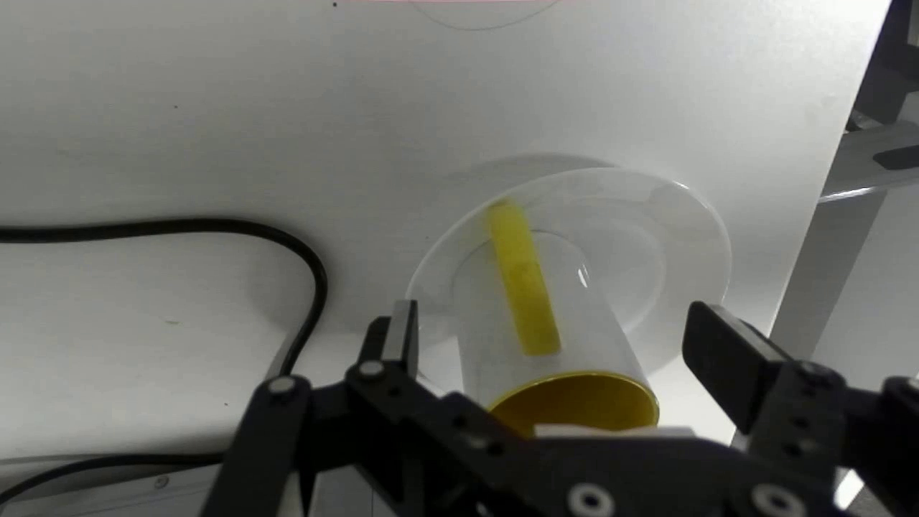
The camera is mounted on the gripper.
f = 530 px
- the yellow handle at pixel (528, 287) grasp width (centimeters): 1.6
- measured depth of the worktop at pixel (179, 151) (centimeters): 22.6
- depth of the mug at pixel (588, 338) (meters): 0.210
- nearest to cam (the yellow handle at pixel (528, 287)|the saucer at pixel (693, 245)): yellow handle
